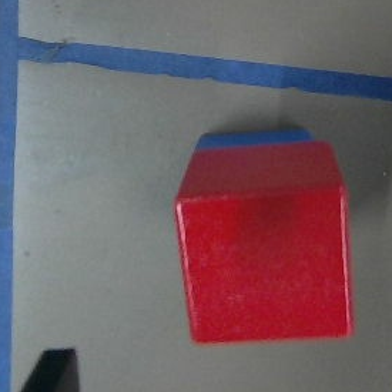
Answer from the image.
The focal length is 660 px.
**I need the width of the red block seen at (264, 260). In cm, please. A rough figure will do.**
Looks like 5 cm.

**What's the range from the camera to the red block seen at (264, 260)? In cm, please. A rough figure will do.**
It's 19 cm away.

